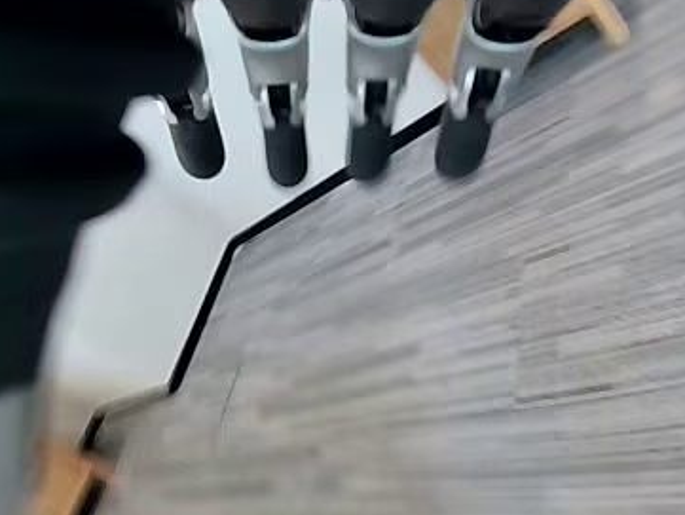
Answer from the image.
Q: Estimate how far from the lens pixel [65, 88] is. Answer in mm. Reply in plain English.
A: In this image, the depth of pixel [65, 88] is roughly 60 millimeters.
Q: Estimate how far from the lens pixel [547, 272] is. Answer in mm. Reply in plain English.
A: In this image, the depth of pixel [547, 272] is roughly 905 millimeters.
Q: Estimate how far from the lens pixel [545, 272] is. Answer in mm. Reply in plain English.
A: In this image, the depth of pixel [545, 272] is roughly 908 millimeters.
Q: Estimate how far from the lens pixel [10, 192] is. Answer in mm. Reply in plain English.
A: In this image, the depth of pixel [10, 192] is roughly 62 millimeters.
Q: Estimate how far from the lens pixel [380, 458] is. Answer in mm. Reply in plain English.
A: In this image, the depth of pixel [380, 458] is roughly 954 millimeters.
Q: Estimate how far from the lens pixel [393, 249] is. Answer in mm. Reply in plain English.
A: In this image, the depth of pixel [393, 249] is roughly 1237 millimeters.
